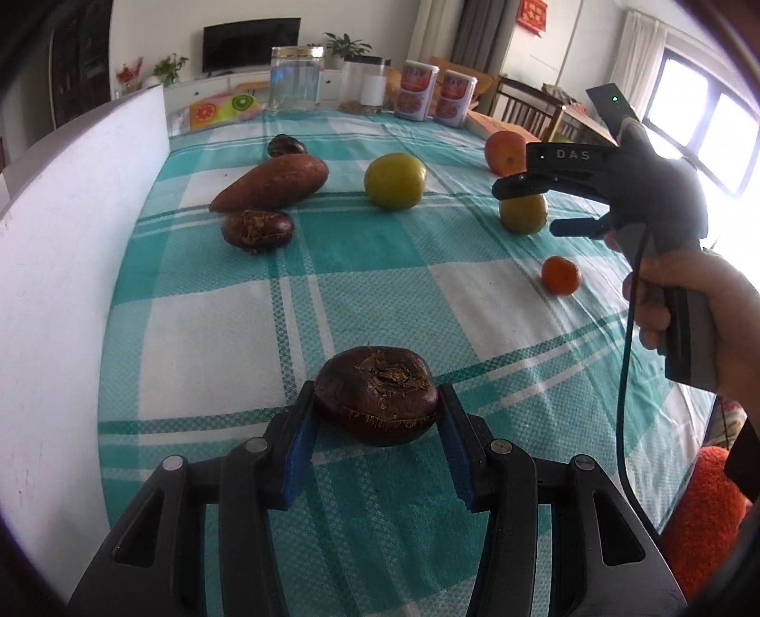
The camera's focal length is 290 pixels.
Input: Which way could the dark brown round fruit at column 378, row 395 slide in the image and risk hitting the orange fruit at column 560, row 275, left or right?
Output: right
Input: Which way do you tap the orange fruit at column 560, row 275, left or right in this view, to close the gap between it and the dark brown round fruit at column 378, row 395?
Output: left
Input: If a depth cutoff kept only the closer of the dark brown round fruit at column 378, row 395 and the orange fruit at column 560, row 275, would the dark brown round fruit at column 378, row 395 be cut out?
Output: no
